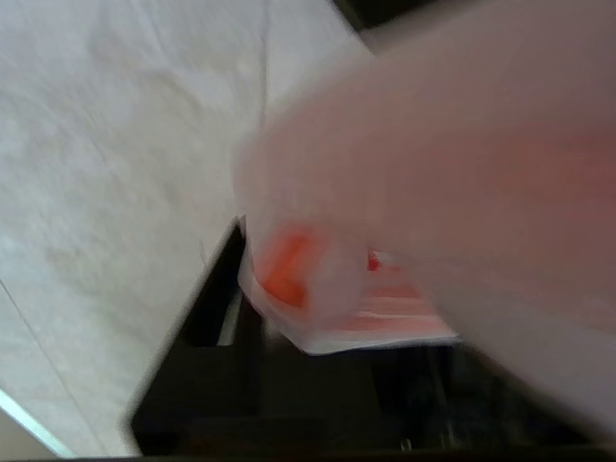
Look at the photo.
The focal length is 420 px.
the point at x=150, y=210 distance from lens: 41.5 cm
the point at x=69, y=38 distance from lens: 32.6 cm
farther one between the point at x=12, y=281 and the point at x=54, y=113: the point at x=12, y=281
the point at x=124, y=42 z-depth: 32.4 cm
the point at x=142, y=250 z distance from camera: 44.7 cm
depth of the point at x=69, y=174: 39.6 cm
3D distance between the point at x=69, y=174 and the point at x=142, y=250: 10.1 cm
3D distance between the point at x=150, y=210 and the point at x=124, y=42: 15.5 cm
